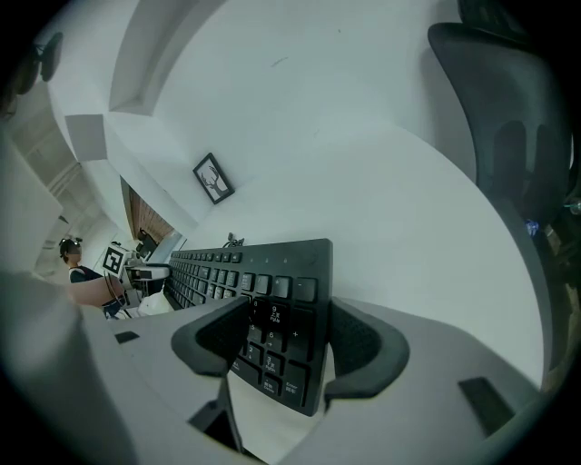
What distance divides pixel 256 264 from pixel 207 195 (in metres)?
0.667

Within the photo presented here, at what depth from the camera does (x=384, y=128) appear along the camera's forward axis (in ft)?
0.903

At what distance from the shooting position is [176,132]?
41.9cm

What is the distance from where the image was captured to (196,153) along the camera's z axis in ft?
1.625

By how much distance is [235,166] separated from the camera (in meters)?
0.510

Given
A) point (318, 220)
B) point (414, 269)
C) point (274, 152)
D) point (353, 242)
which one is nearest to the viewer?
point (414, 269)

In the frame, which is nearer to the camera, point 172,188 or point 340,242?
point 340,242

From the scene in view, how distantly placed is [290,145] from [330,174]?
0.241 m

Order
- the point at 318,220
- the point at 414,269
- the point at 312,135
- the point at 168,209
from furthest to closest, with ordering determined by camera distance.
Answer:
the point at 168,209 → the point at 312,135 → the point at 318,220 → the point at 414,269

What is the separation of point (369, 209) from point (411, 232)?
0.187 ft

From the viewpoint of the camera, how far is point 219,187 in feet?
1.863

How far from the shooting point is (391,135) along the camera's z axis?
0.773ft

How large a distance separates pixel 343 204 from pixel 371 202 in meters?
0.037

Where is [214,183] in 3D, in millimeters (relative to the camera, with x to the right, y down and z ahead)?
(-343, -212, 562)

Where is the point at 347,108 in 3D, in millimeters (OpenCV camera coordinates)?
(152, -323, 279)

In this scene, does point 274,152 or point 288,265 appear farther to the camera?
point 274,152

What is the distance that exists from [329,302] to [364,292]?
38 mm

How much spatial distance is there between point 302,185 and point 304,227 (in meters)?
0.122

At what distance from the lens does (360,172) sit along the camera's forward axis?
206 millimetres

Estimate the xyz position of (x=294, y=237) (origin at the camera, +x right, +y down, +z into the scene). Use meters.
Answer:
(0.006, 0.011, 0.186)

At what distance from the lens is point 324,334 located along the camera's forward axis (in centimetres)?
7.9

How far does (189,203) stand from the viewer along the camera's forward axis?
0.542 m

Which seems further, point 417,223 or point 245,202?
point 245,202
